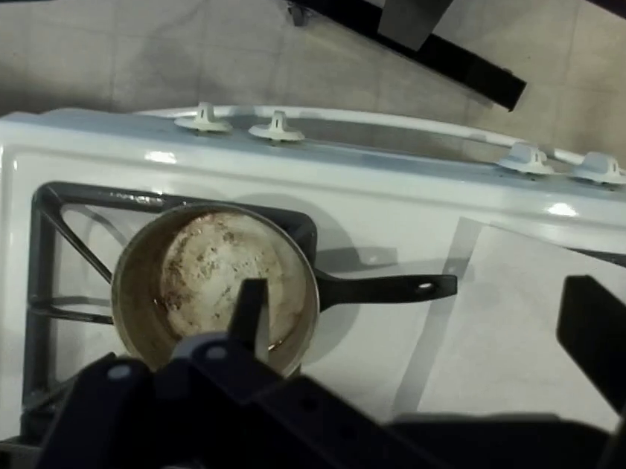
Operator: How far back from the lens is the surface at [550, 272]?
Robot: It's roughly 472 mm from the lens.
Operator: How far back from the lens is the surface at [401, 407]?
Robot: It's roughly 520 mm from the lens.
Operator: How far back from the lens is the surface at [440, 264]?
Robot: It's roughly 499 mm from the lens.
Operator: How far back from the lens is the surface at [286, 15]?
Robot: It's roughly 1381 mm from the lens.
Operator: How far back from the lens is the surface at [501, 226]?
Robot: It's roughly 482 mm from the lens.
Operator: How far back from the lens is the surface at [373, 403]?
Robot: It's roughly 526 mm from the lens.
